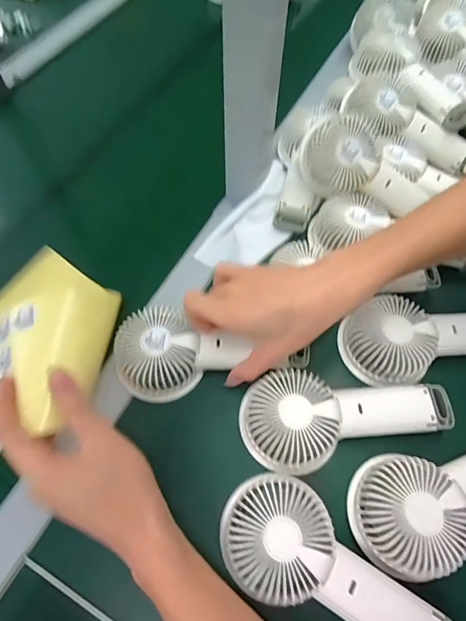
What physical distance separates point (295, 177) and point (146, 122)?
29.6cm

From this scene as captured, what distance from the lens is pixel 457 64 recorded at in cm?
50.5

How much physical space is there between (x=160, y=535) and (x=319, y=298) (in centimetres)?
20.4

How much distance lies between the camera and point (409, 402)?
34.3 centimetres

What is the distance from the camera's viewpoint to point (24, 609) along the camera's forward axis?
0.293 metres

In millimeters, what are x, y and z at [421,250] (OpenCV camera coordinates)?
(153, -49, 312)

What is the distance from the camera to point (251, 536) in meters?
0.290

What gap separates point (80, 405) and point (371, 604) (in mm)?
250

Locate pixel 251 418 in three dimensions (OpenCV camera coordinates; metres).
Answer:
(0.015, 0.093, 0.335)

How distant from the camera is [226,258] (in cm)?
44.6

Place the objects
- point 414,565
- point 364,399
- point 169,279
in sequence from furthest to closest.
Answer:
point 169,279, point 364,399, point 414,565

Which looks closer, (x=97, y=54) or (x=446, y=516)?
(x=446, y=516)

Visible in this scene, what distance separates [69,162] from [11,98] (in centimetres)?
11.4

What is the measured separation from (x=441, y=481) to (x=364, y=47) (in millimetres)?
532

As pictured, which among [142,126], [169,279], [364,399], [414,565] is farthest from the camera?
[142,126]

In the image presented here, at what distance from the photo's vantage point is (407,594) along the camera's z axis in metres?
0.285

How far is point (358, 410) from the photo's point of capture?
336mm

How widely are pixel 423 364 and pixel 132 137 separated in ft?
1.756

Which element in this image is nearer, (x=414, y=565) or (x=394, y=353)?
(x=414, y=565)

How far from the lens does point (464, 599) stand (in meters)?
0.297

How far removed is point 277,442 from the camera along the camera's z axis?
330 millimetres

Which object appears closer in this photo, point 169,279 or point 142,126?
point 169,279

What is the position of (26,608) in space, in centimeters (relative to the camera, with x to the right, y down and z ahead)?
(-15.5, 22.4, 29.3)
